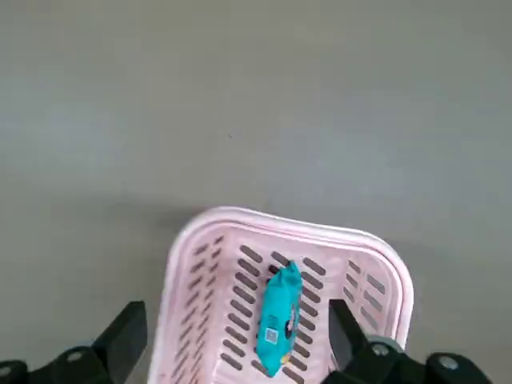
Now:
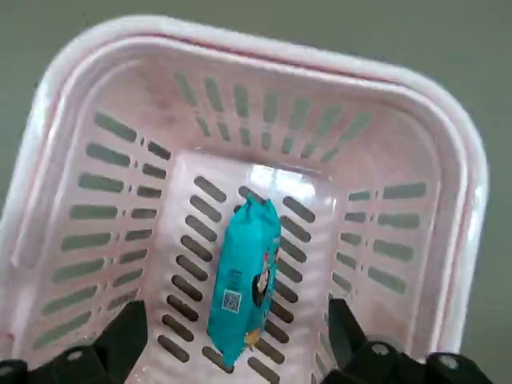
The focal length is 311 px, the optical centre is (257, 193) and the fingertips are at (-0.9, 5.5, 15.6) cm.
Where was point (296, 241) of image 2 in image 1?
[313, 288]
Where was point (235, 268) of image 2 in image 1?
[272, 314]
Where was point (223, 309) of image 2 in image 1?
[266, 340]
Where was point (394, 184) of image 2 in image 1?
[371, 275]
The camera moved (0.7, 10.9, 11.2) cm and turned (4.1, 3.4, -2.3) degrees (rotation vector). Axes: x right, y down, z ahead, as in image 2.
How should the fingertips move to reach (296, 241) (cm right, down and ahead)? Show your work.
Same point in image 1: (313, 288)
Lens distortion: small
Corrected for the turn = (313, 288) rotated by (-4.1, -3.4, 2.3) degrees = (291, 314)
Disparity in y = 314 - 241 = 73 px
Pixels from centre = 314 - 193 = 121 px
Depth = (focal length · move down - pixels from centre · move ahead) / disparity = (311 · 10.9 - 121 · 11.2) / 73 = (3389.9 - 1355.2) / 73 = 2034.7 / 73 = 27.9 cm
Right of the camera = (x - centre x) · depth / focal length = (296 - 257) · 27.9 / 311 = 3.5 cm
Down from the camera = (y - centre y) · depth / focal length = (241 - 193) · 27.9 / 311 = 4.3 cm
From the fingertips = (right, down, depth) - fingertips = (3.5, 4.3, 27.9) - (-0.9, 5.5, 15.6) = (4.4, -1.2, 12.3) cm
If I closed now, would that point be between the fingertips? no
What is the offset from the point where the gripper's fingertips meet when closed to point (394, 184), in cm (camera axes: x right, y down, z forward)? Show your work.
Same point in image 1: (371, 275)
Lens distortion: small
Corrected for the turn = (371, 275) rotated by (-4.1, -3.4, 2.3) degrees = (349, 302)
Disparity in y = 302 - 184 = 118 px
Pixels from centre = 302 - 193 = 109 px
Depth = (focal length · move down - pixels from centre · move ahead) / disparity = (311 · 10.9 - 109 · 11.2) / 118 = (3389.9 - 1220.8) / 118 = 2169.1 / 118 = 18.4 cm
Right of the camera = (x - centre x) · depth / focal length = (394 - 257) · 18.4 / 311 = 8.1 cm
Down from the camera = (y - centre y) · depth / focal length = (184 - 193) · 18.4 / 311 = -0.5 cm
From the fingertips = (right, down, depth) - fingertips = (8.1, -0.5, 18.4) - (-0.9, 5.5, 15.6) = (9.0, -6.0, 2.8) cm
If I closed now, would that point be between the fingertips? no
